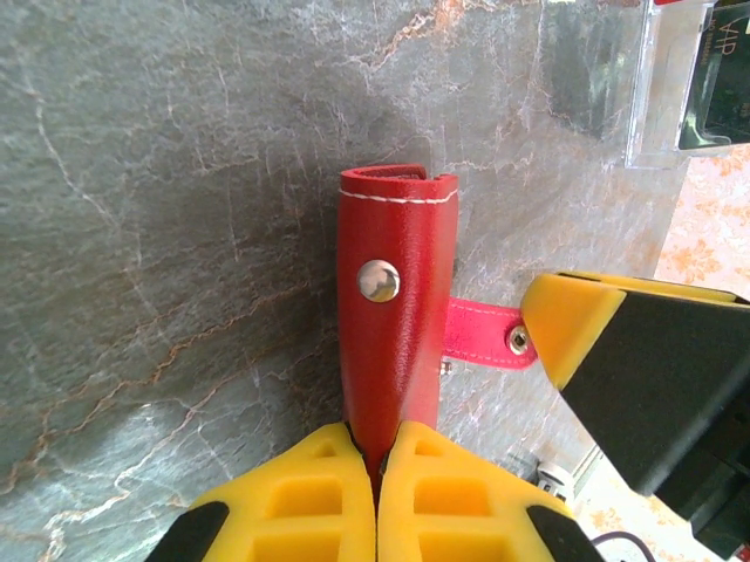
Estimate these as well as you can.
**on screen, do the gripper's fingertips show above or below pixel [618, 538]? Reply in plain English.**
In the picture, the gripper's fingertips are above pixel [618, 538].

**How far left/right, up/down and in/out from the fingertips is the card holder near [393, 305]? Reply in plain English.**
Roughly 0.3 centimetres to the right, 3.5 centimetres up and 0.2 centimetres back.

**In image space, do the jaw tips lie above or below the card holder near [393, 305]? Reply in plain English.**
The jaw tips appear below the card holder near [393, 305] in the 2D image.

